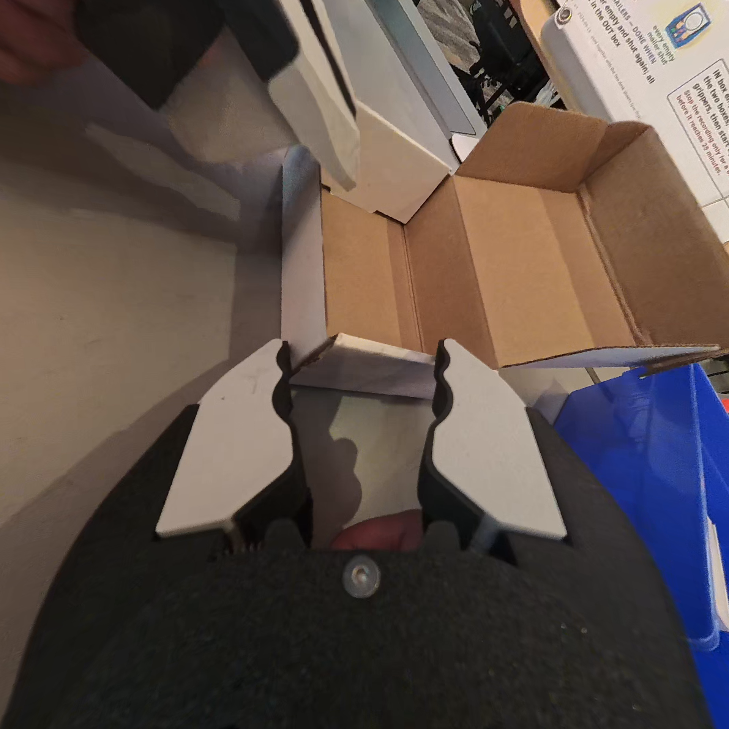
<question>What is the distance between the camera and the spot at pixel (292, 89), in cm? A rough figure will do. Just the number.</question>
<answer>9</answer>
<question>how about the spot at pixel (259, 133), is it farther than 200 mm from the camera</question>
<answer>no</answer>
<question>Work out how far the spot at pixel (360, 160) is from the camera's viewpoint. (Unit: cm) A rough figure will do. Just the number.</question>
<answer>20</answer>
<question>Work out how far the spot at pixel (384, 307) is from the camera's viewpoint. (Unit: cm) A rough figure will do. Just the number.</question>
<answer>21</answer>
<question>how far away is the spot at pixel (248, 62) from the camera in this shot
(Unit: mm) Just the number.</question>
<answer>95</answer>
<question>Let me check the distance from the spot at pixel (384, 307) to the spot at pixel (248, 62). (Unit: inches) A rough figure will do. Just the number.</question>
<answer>5</answer>
